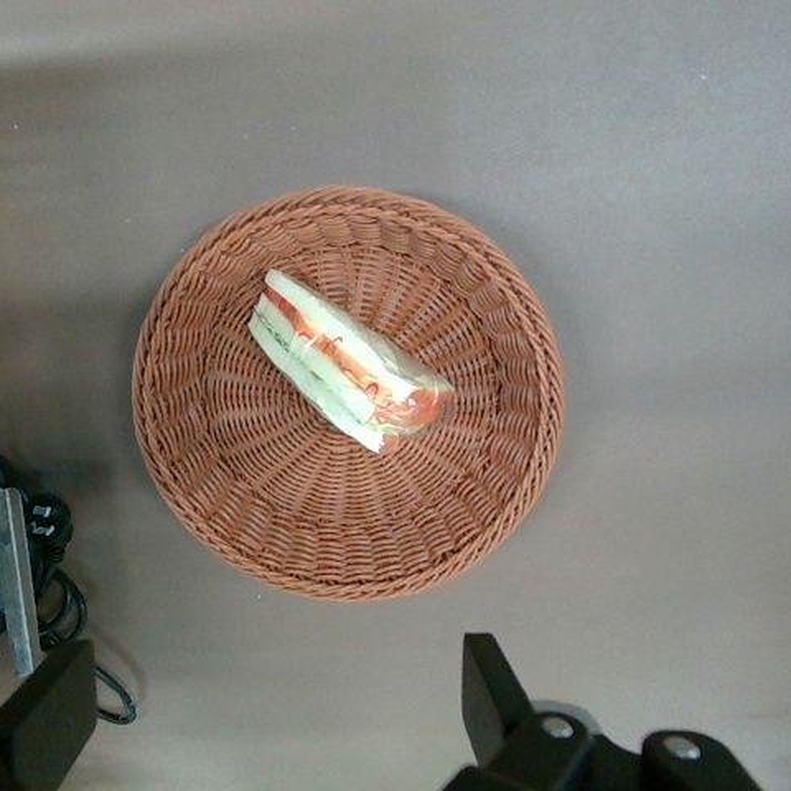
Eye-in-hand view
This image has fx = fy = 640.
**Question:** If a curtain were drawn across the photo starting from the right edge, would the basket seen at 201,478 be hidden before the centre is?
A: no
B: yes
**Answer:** A

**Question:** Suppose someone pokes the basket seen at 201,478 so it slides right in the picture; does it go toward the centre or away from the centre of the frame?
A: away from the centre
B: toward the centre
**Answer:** B

